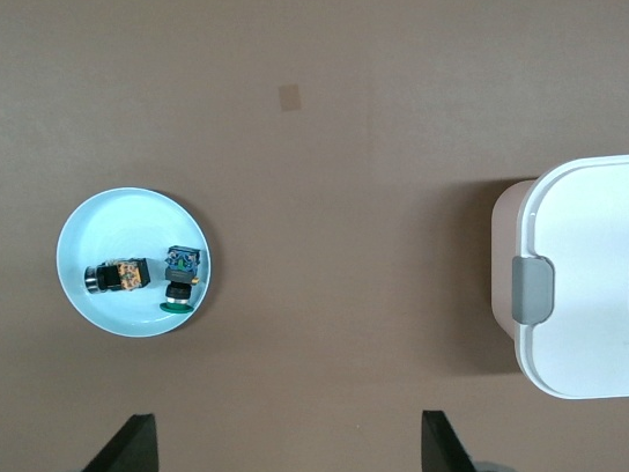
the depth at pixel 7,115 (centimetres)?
54.1
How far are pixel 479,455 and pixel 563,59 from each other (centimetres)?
52.5
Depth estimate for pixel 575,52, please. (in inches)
21.3
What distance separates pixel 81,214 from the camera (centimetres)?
54.6
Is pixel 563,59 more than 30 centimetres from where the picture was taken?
Yes.
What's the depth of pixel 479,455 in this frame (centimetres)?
60.3
